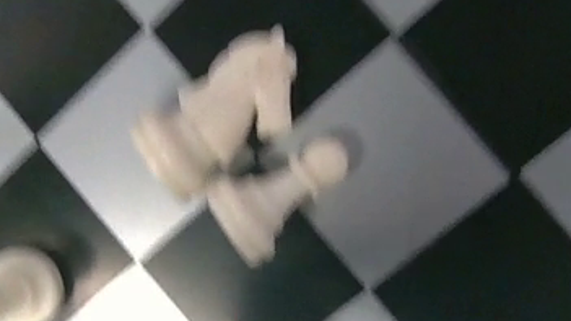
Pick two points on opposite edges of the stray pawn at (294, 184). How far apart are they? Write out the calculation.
Physical size ≈ 2.5 cm
Edges: (225, 231), (347, 150)
Apparent size = √((347 - 225)² + (231 - 150)²) = 146 px
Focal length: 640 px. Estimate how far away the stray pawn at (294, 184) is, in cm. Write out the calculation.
Depth = focal length · physical size / apparent size = 640 · 2.5 / 146 = 11.0 cm
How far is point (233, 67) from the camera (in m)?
0.11
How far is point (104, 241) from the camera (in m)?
0.13
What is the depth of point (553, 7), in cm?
10.4
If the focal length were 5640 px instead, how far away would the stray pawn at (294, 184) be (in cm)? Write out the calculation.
Depth = focal length · physical size / apparent size = 5640 · 2.5 / 146 = 96.6 cm
